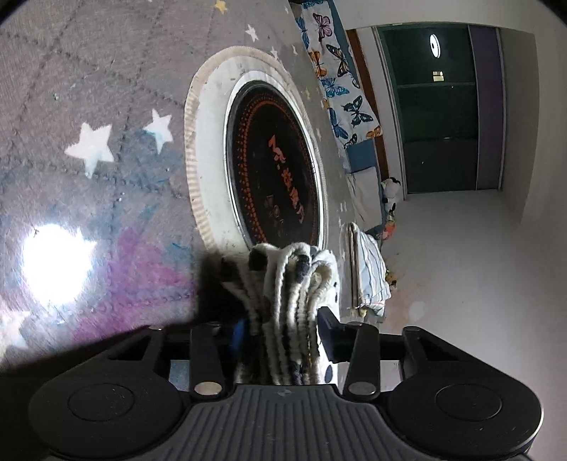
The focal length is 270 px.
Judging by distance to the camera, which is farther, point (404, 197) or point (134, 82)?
point (404, 197)

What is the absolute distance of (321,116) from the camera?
0.45 m

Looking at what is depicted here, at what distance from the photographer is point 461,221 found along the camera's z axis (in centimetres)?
240.7

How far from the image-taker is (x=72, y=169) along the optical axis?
7.2cm

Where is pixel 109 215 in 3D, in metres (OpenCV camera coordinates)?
(-0.072, -0.014, 0.090)

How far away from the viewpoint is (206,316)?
143mm

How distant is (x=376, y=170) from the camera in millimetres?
2041

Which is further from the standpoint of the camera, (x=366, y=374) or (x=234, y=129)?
(x=234, y=129)

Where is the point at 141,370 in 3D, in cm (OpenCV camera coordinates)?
(-4.2, 3.5, 6.3)

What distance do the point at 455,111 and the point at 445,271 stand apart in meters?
1.70

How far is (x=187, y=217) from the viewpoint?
13.6 cm

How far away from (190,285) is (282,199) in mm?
160

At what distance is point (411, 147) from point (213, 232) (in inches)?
118.93

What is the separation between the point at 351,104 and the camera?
63.81 inches

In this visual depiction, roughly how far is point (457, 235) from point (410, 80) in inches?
65.61

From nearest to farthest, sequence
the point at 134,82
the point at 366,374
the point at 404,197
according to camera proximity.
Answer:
the point at 366,374 → the point at 134,82 → the point at 404,197

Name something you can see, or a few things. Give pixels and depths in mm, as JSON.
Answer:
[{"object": "round black hotplate", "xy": [276, 167], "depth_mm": 262}]

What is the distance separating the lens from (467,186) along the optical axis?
265.1cm
